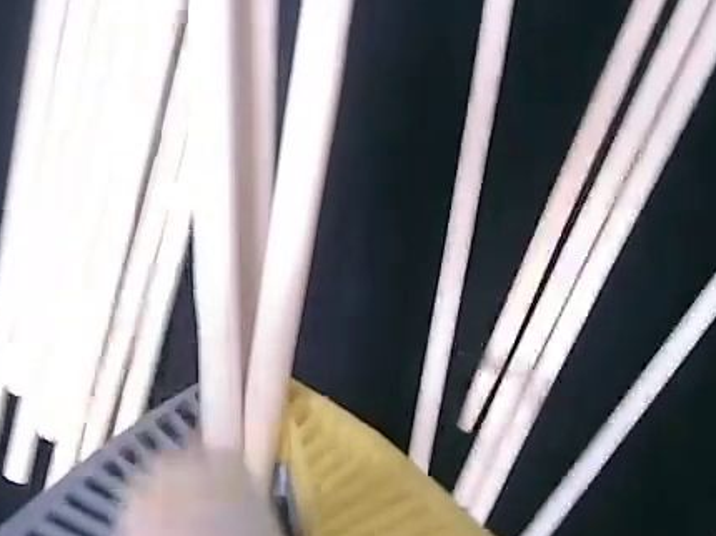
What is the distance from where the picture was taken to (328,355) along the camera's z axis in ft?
0.602

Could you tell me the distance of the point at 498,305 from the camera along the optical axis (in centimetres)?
18.2

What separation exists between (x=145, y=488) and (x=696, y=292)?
138mm

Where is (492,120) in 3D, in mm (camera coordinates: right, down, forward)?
(29, -32, 168)

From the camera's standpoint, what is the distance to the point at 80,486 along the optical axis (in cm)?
9.6

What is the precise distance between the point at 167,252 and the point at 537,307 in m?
0.087

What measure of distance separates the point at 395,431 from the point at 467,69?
8.8cm

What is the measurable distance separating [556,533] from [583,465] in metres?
0.021

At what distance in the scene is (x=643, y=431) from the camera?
0.638 feet

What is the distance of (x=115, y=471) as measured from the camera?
0.100 metres

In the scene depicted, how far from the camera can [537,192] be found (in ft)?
0.569

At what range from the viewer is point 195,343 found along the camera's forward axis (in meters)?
0.181

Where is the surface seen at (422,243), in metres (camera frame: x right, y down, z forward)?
(0.015, -0.006, 0.176)

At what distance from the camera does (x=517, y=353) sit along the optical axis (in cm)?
18.5

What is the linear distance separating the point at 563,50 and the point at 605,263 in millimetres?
49

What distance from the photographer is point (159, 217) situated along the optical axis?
6.65 inches

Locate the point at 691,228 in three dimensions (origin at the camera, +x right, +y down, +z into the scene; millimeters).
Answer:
(74, -9, 178)

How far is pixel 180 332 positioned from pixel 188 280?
14 millimetres
